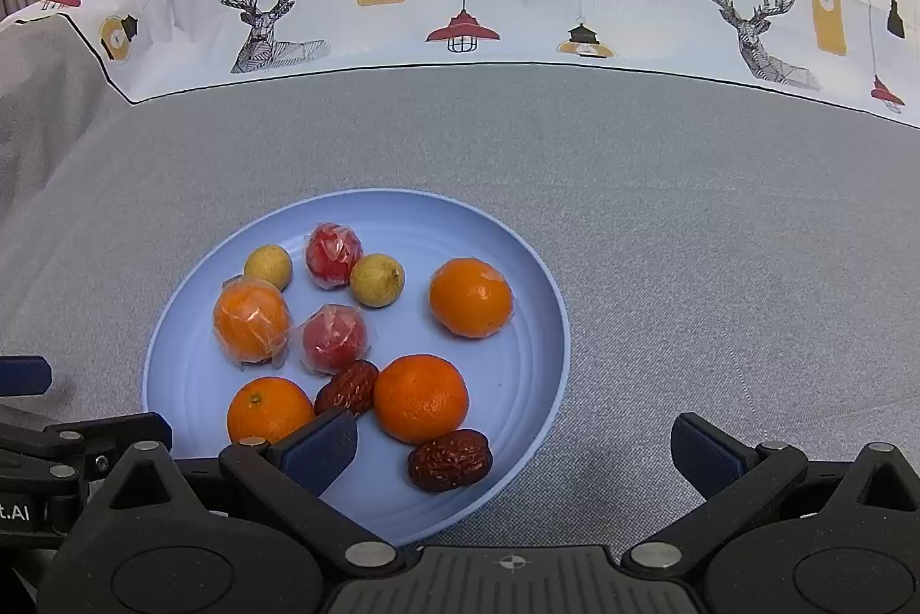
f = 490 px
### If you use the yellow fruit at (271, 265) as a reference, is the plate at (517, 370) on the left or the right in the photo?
Right.

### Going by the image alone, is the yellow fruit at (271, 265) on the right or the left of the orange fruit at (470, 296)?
Left.

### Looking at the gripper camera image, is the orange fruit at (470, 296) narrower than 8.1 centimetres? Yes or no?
Yes.

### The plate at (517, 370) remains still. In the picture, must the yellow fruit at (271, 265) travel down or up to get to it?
Down.

